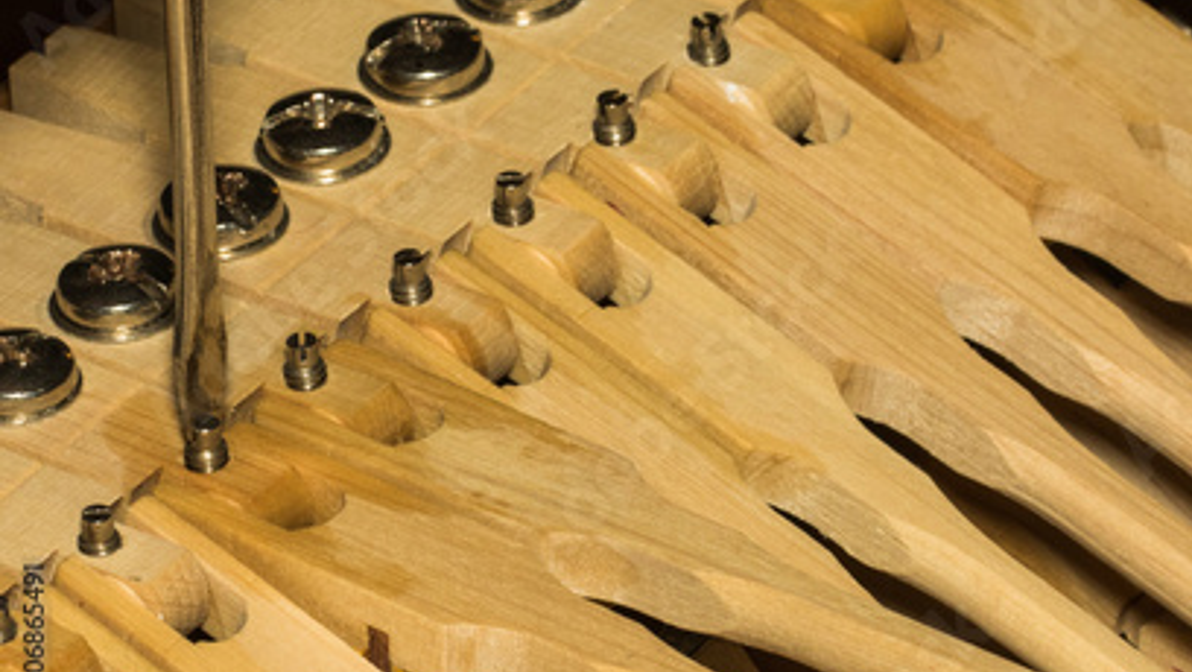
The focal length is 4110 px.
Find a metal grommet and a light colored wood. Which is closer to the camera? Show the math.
Metal grommet: at (322, 135), depth ≈ 31.4 cm
Light colored wood: at (597, 667), depth ≈ 27.7 cm
Comparison: 27.7 < 31.4
Closer to the camera: light colored wood
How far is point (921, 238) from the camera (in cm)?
31.7
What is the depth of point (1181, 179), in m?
0.336
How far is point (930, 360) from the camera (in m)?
0.307
